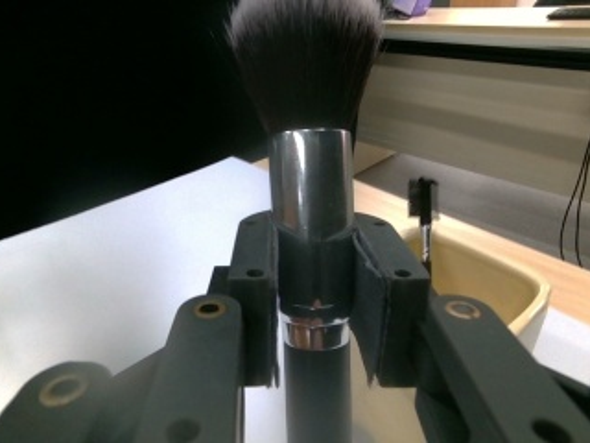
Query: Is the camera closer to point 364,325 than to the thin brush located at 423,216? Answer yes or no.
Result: yes
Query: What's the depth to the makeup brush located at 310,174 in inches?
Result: 3.5 inches.
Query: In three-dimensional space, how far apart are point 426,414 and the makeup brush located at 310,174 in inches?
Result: Somewhere around 2.0 inches.
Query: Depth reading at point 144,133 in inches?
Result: 33.3 inches, roughly.
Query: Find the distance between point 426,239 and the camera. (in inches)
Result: Approximately 9.4 inches.
